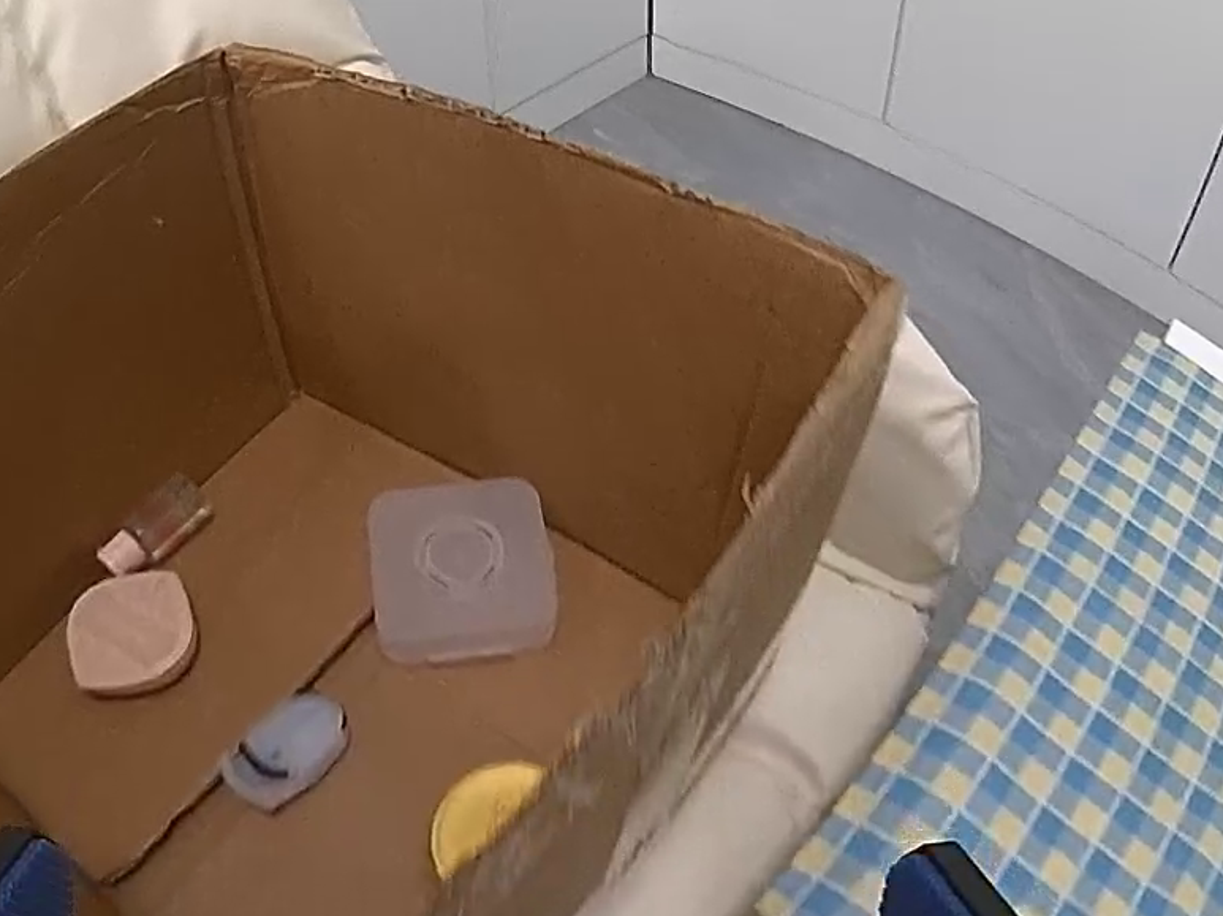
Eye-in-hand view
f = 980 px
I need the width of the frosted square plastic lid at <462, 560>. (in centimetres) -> 8.0 cm.
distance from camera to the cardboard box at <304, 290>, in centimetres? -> 45.6 cm.
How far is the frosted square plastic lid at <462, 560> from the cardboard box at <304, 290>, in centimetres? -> 15.4 cm.
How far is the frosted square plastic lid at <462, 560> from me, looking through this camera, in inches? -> 17.0 in.
